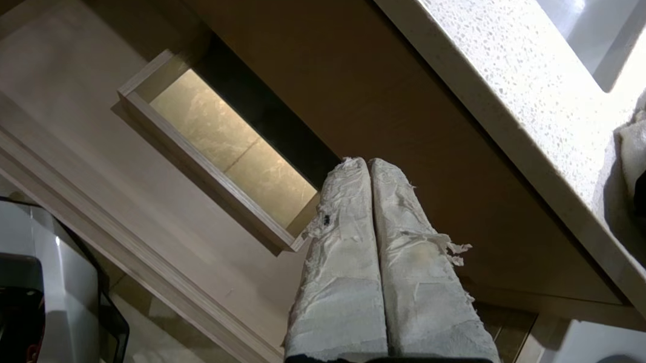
From this vantage point, how far off is point column 244, row 160 in cm? Number only. 79.6
How far does the camera sit from point column 75, row 246 in cm? Number only. 66.5
Depth reading at point column 207, row 302 in cm? Number only. 68.7
For point column 296, row 199 and point column 359, row 142, how much farther from the camera is the first in cm? Number only. 24.6
What distance is point column 121, row 212 from the camera at in cm? Number only. 67.8
Depth to point column 532, row 169, please. I need it in cm. Number only. 38.1
